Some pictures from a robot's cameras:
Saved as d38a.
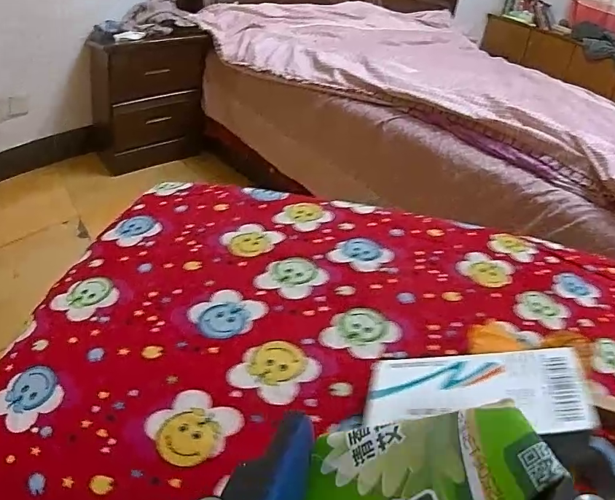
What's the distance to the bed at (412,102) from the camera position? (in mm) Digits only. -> 1028
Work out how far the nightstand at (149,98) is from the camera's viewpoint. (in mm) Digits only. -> 1558
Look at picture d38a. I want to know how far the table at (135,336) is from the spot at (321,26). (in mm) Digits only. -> 1785
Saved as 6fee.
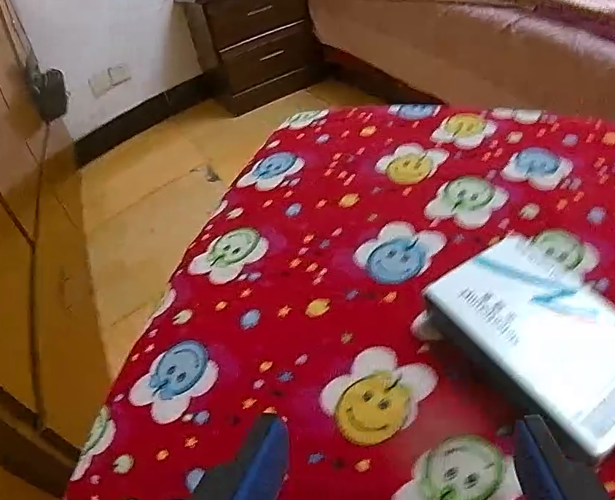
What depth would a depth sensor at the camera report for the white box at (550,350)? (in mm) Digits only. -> 128
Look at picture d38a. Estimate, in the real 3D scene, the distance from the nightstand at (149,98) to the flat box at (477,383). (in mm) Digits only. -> 1671
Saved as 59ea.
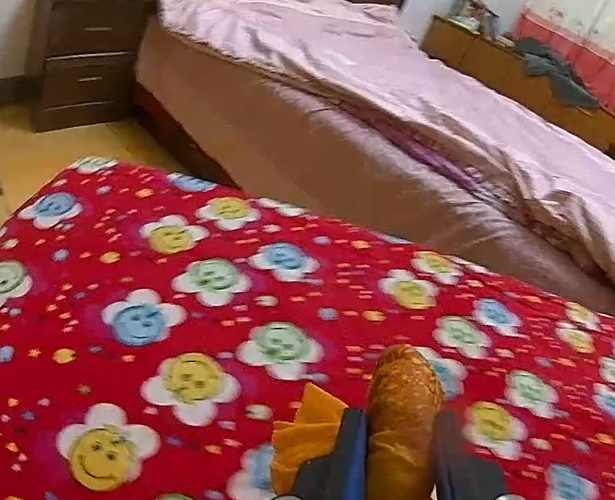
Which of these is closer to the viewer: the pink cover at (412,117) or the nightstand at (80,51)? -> pink cover
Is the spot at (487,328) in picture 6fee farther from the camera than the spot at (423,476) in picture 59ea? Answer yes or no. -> yes
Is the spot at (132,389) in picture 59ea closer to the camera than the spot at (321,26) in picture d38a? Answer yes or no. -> yes
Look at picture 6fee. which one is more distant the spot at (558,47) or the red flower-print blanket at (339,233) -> spot at (558,47)
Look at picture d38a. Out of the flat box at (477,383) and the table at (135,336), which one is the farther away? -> table
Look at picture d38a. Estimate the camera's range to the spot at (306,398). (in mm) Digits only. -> 193
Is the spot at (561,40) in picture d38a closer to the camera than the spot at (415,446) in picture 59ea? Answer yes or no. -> no
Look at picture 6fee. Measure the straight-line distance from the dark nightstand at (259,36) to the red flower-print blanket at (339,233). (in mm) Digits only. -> 1538
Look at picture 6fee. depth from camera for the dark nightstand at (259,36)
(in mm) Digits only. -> 1530
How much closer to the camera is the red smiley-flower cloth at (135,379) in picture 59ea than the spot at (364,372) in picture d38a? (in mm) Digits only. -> 30
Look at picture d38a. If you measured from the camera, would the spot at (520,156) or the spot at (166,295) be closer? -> spot at (166,295)
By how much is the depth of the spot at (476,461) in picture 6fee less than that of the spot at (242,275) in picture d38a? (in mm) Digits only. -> 141
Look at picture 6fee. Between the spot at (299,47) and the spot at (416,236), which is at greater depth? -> spot at (299,47)
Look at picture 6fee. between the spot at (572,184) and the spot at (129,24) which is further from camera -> spot at (129,24)
